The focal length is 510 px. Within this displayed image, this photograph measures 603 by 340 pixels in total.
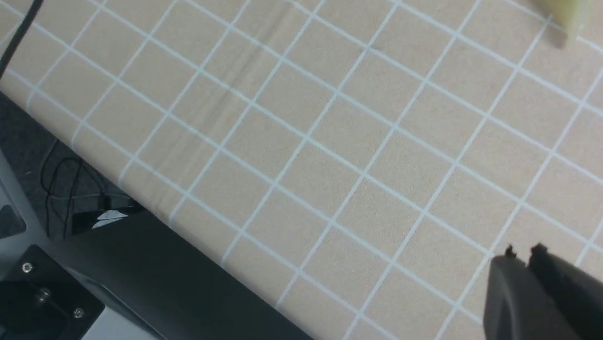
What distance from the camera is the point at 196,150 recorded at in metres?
0.371

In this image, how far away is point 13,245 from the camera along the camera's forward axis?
21.86 inches

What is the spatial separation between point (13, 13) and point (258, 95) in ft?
0.701

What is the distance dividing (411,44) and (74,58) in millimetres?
256

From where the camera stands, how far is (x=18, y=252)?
1.852ft

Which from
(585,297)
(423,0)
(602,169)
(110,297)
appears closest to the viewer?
(585,297)

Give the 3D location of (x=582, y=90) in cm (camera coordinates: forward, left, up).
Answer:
(33.8, -19.0, 5.4)

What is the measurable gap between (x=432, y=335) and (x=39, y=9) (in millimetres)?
384

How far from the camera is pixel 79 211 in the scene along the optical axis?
121.7 centimetres

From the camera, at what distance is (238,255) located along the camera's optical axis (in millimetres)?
352

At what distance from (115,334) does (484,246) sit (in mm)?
280

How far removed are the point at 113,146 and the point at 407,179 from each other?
0.215 meters

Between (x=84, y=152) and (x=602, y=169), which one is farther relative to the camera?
(x=84, y=152)

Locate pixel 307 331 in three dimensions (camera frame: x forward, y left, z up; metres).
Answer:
(0.339, -0.004, -0.108)

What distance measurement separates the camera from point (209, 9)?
39.2 centimetres

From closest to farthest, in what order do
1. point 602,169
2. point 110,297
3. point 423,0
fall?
point 602,169, point 423,0, point 110,297

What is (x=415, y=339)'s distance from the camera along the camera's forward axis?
32.5 centimetres

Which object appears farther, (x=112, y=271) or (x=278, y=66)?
(x=112, y=271)

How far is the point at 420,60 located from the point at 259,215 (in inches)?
6.23

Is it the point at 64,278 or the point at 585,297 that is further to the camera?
the point at 64,278

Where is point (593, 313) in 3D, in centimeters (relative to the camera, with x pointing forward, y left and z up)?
(8.4, -4.9, -2.4)

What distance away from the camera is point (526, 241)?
0.325 metres

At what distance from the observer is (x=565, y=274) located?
0.095 metres
